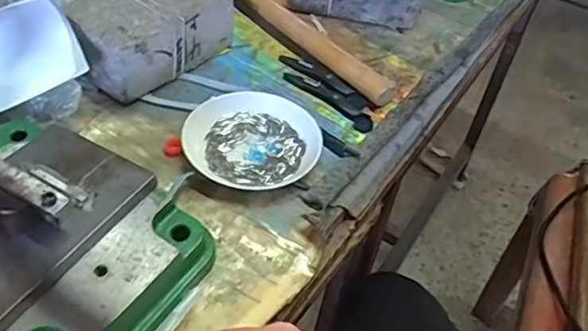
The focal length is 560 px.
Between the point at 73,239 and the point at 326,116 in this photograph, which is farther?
the point at 326,116

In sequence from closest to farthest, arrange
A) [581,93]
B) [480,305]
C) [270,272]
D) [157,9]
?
1. [270,272]
2. [157,9]
3. [480,305]
4. [581,93]

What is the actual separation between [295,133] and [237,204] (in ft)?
0.319

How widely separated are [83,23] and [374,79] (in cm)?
27.9

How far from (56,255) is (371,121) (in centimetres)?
30.4

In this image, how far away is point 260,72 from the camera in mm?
575

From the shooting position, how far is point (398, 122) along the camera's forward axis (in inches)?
20.59

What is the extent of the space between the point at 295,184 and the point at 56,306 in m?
0.209

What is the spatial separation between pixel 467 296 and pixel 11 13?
0.888m

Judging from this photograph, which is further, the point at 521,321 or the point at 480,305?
the point at 480,305

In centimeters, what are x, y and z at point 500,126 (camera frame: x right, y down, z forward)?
(48.9, -9.4, 134.3)

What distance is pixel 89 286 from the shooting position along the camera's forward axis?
34.9cm

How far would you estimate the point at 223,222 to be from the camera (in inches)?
17.37

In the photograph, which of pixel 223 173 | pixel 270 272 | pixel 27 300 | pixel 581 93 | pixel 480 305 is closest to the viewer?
pixel 27 300

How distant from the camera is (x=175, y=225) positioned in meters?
0.399

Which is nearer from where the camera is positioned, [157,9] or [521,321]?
[157,9]

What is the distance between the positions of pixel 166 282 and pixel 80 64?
0.733ft

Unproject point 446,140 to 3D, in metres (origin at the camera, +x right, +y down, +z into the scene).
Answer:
(0.375, -0.063, 1.394)

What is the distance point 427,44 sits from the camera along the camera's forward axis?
2.106 ft

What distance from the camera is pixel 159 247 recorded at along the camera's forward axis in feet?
1.225

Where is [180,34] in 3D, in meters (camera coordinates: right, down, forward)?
(-0.108, -0.125, 0.528)

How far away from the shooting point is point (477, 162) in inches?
49.04

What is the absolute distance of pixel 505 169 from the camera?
1.244m
